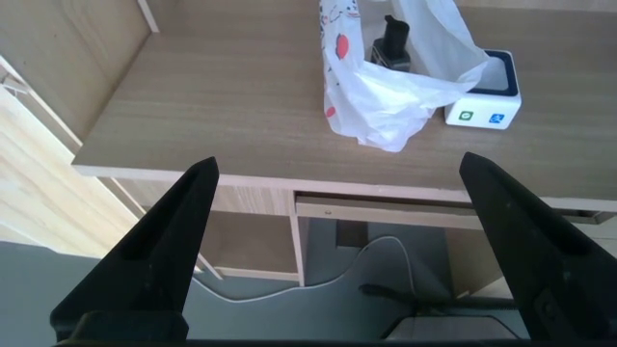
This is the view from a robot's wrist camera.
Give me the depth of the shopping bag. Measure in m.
0.420 m
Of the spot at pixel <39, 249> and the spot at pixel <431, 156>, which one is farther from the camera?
The spot at pixel <39, 249>
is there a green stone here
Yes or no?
No
